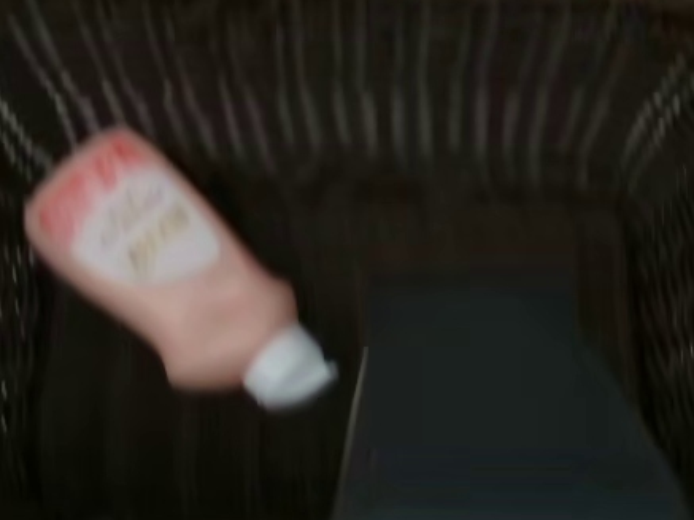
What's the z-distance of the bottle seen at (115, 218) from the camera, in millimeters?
338
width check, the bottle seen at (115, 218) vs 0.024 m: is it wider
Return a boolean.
true
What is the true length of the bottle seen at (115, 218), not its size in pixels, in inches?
4.6
